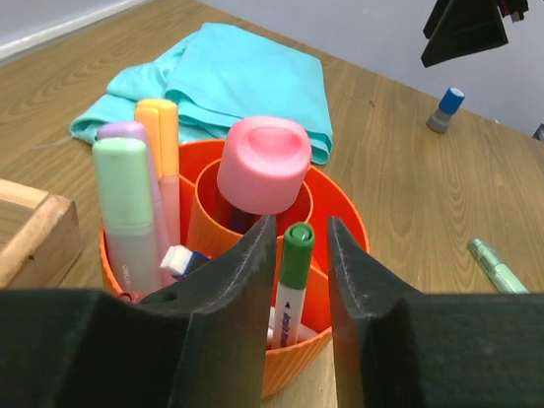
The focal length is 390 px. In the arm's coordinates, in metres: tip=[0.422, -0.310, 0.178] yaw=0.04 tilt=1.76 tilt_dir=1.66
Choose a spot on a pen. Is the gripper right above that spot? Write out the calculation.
Pen: at (121, 166)
Spot straight below the gripper: (242, 389)
Error right in the picture ≈ -0.080 m
Error up in the picture ≈ 0.032 m
Picture right, in the arm's axes = (cos(yaw), sin(yaw)) = (cos(0.04), sin(0.04)) = (0.999, 0.040)
Picture up, in the arm's axes = (-sin(yaw), cos(yaw)) = (-0.040, 0.999)
Move = error right × picture right + error up × picture up = -0.080 × (0.999, 0.040) + 0.032 × (-0.040, 0.999) = (-0.081, 0.029) m
Goal = tip + move = (0.422, -0.310) + (-0.081, 0.029) = (0.341, -0.281) m
Distance to move = √((-0.081)² + 0.029²) = 0.086 m
Lined up (within 0.02 m)? 0.086 ≥ 0.02, so no
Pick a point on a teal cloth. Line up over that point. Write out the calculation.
Teal cloth: at (224, 75)
Spot straight below the gripper: (242, 389)
Error right in the picture ≈ -0.079 m
Error up in the picture ≈ 0.341 m
Picture right, in the arm's axes = (cos(yaw), sin(yaw)) = (cos(0.04), sin(0.04)) = (0.999, 0.040)
Picture up, in the arm's axes = (-sin(yaw), cos(yaw)) = (-0.040, 0.999)
Move = error right × picture right + error up × picture up = -0.079 × (0.999, 0.040) + 0.341 × (-0.040, 0.999) = (-0.093, 0.337) m
Goal = tip + move = (0.422, -0.310) + (-0.093, 0.337) = (0.329, 0.027) m
Distance to move = √((-0.093)² + 0.337²) = 0.350 m
Lined up already (within 0.02 m)? 0.350 ≥ 0.02, so no
